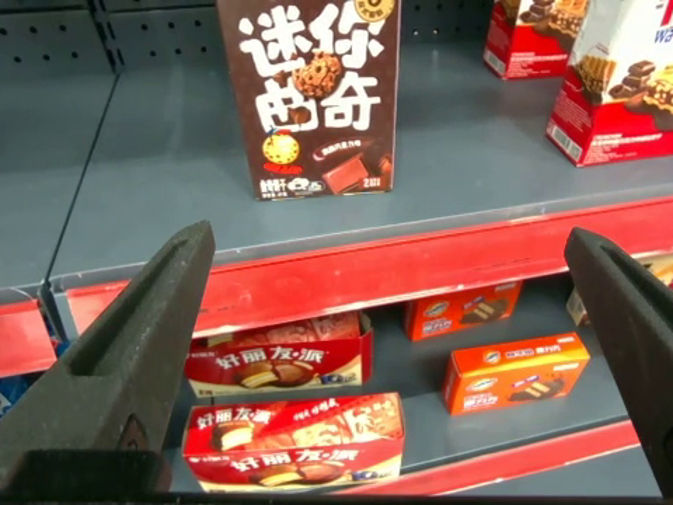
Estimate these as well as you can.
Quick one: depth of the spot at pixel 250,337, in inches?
22.9 in
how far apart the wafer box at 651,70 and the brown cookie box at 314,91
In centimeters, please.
20.8 cm
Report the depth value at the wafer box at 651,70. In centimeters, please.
26.9 cm
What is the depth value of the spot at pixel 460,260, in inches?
11.0 in
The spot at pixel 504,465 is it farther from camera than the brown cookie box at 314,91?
yes
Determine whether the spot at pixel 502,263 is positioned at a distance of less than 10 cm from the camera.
no
